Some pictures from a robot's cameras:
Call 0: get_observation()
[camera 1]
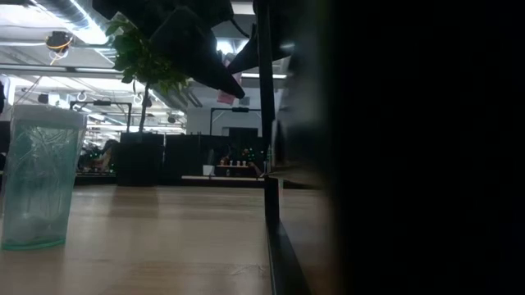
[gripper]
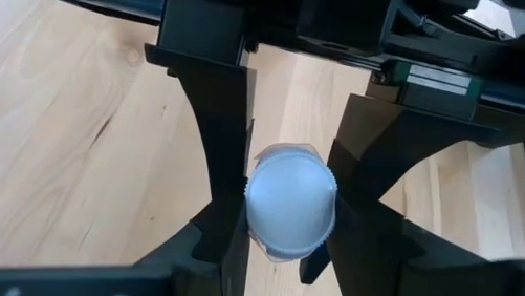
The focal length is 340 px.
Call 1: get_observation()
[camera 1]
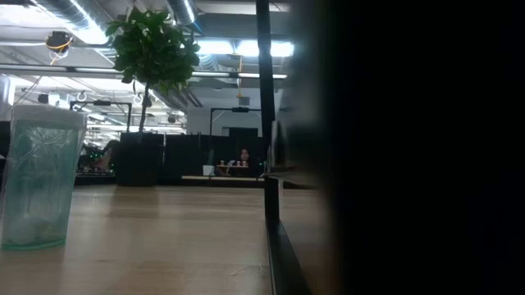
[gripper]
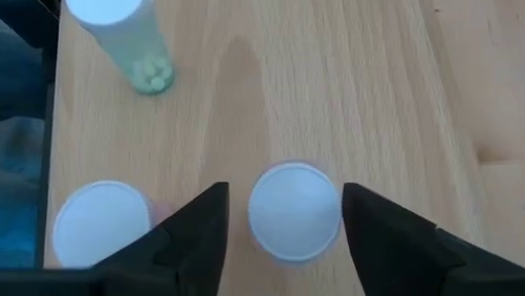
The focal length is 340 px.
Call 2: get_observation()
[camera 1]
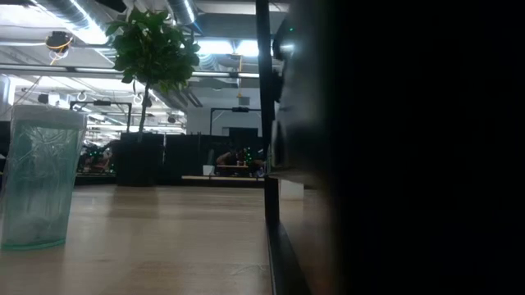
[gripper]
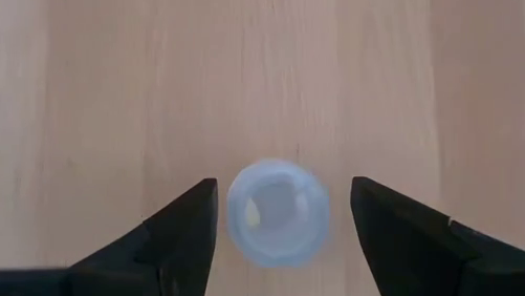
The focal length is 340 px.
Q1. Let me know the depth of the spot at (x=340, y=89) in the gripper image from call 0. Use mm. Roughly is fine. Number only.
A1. 378

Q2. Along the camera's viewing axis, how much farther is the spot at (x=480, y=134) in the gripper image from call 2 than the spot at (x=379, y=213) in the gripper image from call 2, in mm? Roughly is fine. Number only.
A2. 75

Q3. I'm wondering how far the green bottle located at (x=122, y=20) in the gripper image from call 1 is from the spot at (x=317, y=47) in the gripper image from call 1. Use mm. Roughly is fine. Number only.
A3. 102

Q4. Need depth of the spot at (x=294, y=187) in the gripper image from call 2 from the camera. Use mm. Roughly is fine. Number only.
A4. 161

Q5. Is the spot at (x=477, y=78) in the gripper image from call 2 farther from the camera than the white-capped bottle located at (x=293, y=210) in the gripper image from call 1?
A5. yes

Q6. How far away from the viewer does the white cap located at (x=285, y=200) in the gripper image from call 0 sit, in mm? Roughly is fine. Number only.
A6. 91

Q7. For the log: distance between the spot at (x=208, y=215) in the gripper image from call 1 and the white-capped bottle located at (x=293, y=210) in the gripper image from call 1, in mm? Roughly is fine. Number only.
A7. 24

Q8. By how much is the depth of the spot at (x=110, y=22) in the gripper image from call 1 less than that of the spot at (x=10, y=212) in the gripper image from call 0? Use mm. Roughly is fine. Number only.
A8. 121

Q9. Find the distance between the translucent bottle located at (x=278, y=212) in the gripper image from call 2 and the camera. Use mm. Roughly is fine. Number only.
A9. 160

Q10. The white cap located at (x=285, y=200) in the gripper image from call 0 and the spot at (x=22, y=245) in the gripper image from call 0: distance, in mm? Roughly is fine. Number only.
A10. 218

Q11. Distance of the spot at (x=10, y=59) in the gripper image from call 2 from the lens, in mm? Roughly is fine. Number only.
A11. 160

